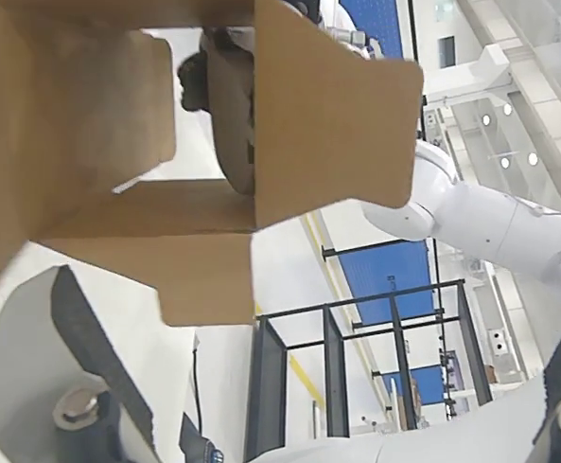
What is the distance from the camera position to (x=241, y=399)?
2069mm

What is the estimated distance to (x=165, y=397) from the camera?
42.9cm

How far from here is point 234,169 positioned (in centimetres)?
21.0

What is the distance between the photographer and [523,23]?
5766 millimetres

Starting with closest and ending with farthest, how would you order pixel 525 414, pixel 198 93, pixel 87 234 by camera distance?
pixel 87 234 < pixel 198 93 < pixel 525 414

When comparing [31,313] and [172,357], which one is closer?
[31,313]

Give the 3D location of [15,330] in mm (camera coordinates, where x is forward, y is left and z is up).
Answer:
(97, 54, -20)

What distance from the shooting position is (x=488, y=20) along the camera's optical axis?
5.99m

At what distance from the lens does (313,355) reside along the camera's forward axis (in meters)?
3.26

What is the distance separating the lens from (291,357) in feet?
9.41

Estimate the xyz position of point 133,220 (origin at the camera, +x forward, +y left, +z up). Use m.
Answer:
(0.181, 0.055, 0.004)

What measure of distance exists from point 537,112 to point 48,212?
6327 millimetres

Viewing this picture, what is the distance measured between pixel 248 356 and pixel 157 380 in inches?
74.11

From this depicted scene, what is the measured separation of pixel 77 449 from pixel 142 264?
9.7 centimetres

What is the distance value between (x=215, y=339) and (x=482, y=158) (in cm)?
515.5

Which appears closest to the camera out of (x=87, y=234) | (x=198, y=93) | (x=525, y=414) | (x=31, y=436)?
(x=31, y=436)

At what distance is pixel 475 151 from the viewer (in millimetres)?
5944

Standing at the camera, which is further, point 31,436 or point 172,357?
point 172,357

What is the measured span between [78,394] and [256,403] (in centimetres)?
213.9

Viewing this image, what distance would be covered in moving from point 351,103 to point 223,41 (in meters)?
0.10

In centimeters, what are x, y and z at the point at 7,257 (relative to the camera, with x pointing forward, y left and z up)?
(15.8, 8.9, -0.9)

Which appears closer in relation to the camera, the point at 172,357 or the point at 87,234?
the point at 87,234

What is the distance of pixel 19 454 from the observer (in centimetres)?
8.1
